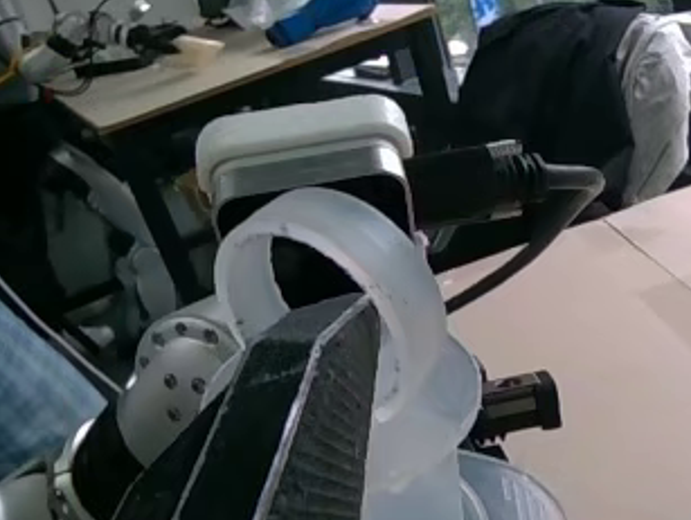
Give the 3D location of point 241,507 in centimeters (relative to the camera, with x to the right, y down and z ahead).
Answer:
(-0.7, 1.8, 6.5)

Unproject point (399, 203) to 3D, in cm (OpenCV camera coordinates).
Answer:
(1.3, -1.3, 20.8)

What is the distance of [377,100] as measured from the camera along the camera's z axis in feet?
0.71

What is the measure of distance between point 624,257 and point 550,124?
0.34 metres

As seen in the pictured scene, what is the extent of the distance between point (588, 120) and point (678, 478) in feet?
1.88

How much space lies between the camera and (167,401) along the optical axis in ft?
1.07

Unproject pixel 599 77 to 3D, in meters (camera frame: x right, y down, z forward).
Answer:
(0.266, -0.191, 0.910)

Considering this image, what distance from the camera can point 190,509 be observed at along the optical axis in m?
0.07

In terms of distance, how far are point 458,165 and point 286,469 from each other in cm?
16.0

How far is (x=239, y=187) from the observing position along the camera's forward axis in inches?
8.08

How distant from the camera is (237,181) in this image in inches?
8.11

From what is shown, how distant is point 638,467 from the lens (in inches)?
17.13

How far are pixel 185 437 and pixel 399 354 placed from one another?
12.7 cm

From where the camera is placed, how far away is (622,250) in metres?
0.64

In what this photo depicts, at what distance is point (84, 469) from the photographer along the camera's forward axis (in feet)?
1.18

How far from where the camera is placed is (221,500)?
0.07 meters
